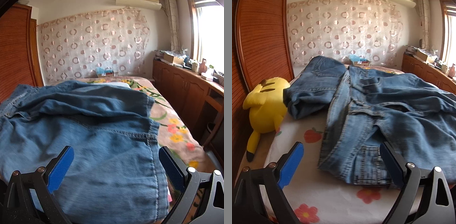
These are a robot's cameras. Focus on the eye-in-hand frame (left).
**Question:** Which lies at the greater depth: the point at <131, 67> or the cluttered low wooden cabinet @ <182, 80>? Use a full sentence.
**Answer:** Checking the point at <131, 67> against the cluttered low wooden cabinet @ <182, 80>, the farther from the camera turns out to be the point at <131, 67>.

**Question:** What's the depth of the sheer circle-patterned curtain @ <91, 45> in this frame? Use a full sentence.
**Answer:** From the viewpoint of this photo, the sheer circle-patterned curtain @ <91, 45> is 1.80 m away.

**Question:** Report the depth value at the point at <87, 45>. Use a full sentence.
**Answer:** The point at <87, 45> sits 1.80 m from the camera.

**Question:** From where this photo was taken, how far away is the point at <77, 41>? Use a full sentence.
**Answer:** From the viewpoint of this photo, the point at <77, 41> is 1.73 m away.

